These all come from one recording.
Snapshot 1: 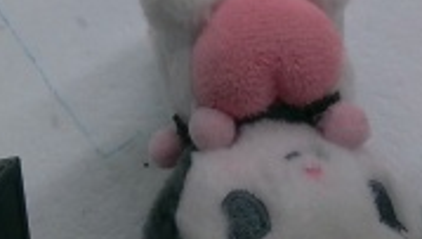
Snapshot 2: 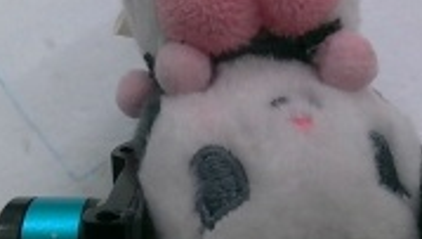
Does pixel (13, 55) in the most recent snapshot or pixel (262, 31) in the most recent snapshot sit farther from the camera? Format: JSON {"answer": "pixel (13, 55) in the most recent snapshot"}
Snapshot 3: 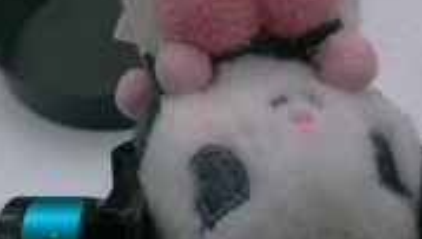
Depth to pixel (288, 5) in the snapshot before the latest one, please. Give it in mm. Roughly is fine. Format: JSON {"answer_mm": 68}
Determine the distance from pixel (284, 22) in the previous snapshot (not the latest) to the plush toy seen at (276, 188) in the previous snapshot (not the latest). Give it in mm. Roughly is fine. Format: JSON {"answer_mm": 23}
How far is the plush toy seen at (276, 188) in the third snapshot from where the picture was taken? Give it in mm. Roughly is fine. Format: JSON {"answer_mm": 60}
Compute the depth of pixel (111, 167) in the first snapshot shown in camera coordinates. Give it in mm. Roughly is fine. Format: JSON {"answer_mm": 152}
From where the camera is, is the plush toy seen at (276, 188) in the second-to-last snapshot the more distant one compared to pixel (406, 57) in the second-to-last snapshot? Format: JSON {"answer": false}
